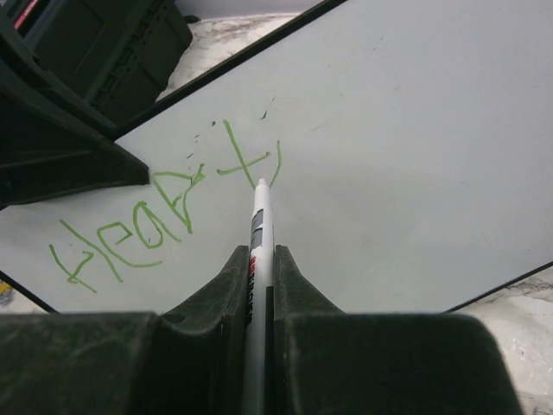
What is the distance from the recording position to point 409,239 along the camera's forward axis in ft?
0.889

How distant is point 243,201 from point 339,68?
0.104m

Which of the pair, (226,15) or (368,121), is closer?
(368,121)

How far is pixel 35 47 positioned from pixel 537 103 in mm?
556

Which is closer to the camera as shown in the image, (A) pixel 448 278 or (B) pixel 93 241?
(B) pixel 93 241

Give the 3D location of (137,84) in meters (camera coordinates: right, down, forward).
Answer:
(-0.239, -0.211, 0.570)

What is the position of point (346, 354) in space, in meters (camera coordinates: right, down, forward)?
(0.007, 0.015, 0.035)

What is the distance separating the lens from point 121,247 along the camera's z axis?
0.786ft

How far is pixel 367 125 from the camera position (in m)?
0.217

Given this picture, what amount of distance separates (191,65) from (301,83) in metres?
0.522

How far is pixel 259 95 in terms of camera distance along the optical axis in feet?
0.653

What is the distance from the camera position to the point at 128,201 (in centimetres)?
22.3

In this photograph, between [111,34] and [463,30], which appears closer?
[463,30]

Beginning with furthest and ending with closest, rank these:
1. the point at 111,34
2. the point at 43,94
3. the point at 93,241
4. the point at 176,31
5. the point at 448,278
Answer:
the point at 176,31 → the point at 111,34 → the point at 448,278 → the point at 93,241 → the point at 43,94

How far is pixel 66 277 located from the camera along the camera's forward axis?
0.246 m

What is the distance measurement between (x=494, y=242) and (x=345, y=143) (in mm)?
169

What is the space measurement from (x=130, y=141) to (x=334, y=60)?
0.429 ft

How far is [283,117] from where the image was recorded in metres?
0.207

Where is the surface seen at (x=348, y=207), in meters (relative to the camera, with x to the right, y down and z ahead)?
(0.051, -0.002, 0.248)

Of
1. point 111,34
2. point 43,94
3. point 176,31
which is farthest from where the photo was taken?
point 176,31

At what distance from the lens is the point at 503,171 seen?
24.9 centimetres

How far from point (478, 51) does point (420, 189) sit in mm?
94

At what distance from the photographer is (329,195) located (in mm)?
241
